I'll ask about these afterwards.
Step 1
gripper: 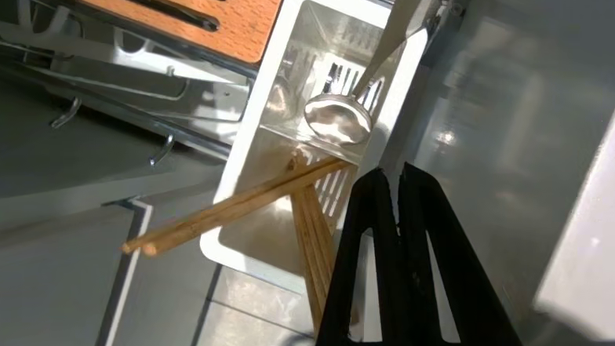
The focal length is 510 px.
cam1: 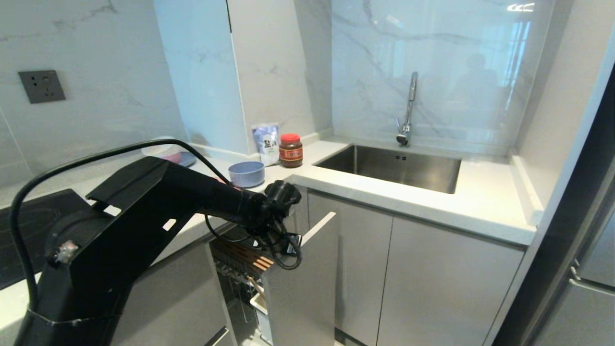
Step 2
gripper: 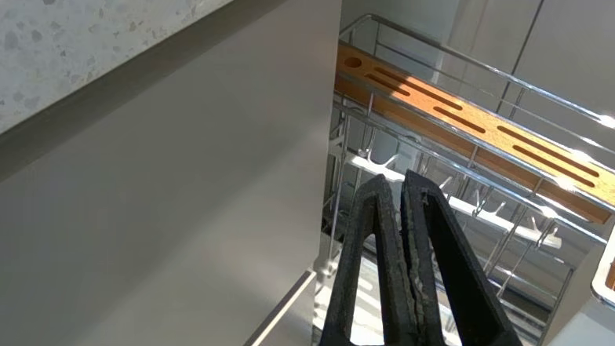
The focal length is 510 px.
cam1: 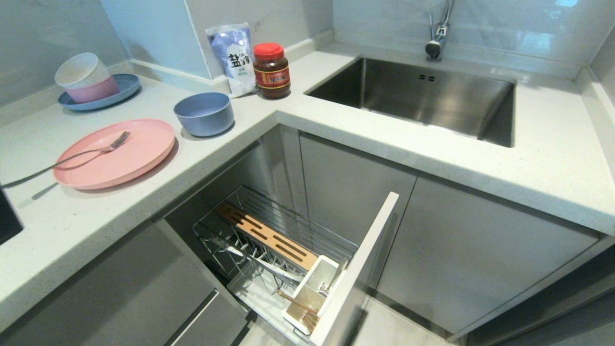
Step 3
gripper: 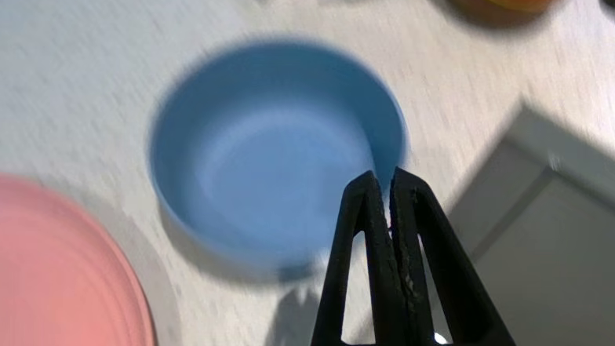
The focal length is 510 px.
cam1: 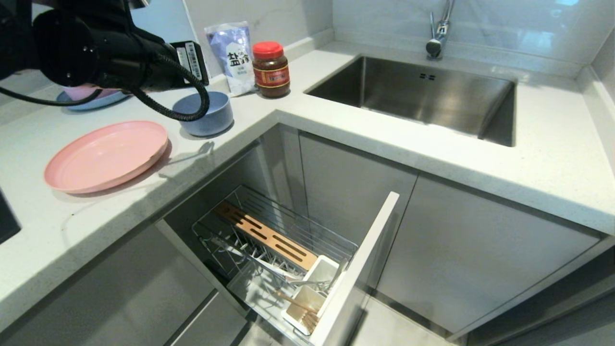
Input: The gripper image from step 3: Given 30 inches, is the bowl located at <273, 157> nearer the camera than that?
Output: yes
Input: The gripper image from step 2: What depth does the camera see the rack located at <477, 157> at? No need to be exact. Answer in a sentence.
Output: The camera's distance to the rack located at <477, 157> comes out to 21 inches.
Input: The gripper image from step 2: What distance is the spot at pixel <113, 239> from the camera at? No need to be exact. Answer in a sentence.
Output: The camera's distance to the spot at pixel <113, 239> comes out to 10 inches.
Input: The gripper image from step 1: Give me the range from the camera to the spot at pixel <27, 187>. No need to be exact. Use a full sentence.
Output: From the lens, the spot at pixel <27, 187> is about 14 inches away.
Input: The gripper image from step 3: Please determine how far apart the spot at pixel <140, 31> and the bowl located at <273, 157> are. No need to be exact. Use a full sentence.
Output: The real-world distance between the spot at pixel <140, 31> and the bowl located at <273, 157> is approximately 5 inches.
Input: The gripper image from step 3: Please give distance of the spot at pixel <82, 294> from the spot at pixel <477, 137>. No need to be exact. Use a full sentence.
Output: As the crow flies, the spot at pixel <82, 294> to the spot at pixel <477, 137> is 9 inches.
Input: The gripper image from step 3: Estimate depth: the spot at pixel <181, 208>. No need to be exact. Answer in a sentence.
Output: The camera's distance to the spot at pixel <181, 208> comes out to 10 inches.
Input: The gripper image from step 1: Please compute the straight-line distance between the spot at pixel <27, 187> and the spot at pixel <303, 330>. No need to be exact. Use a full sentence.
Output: A straight line from the spot at pixel <27, 187> to the spot at pixel <303, 330> would be 25 inches long.
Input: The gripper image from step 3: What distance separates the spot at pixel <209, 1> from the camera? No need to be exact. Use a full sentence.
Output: The picture puts the spot at pixel <209, 1> at a depth of 14 inches.
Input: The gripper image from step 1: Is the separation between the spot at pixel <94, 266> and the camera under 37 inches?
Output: yes
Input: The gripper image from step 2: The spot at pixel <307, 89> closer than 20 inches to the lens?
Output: yes
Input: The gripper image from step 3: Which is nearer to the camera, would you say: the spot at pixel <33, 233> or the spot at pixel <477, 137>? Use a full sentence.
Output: The spot at pixel <33, 233> and the spot at pixel <477, 137> differ in depth, and the closer of them is the spot at pixel <33, 233>.
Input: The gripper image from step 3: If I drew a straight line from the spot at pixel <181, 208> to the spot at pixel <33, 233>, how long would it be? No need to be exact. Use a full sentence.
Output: Measured point to point, the spot at pixel <181, 208> and the spot at pixel <33, 233> are 3 inches apart.
